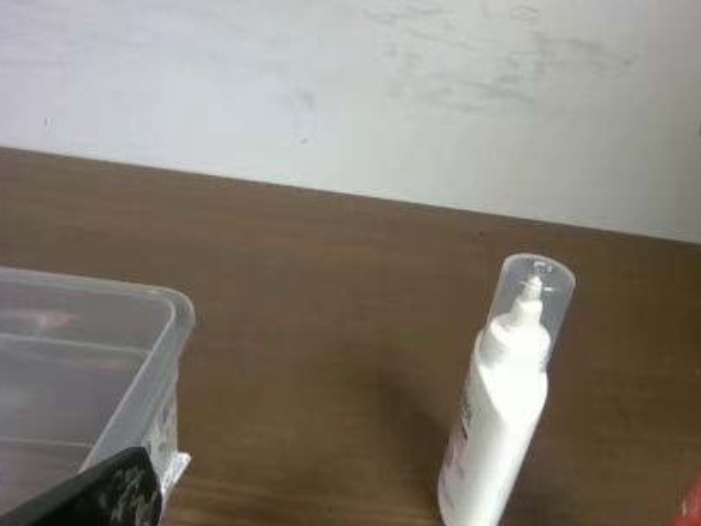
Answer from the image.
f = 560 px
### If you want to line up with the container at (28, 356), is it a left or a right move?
left

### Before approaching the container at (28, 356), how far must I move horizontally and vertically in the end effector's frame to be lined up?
left: 18.9 centimetres; down: 7.4 centimetres

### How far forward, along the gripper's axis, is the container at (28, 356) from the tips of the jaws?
around 15.0 centimetres

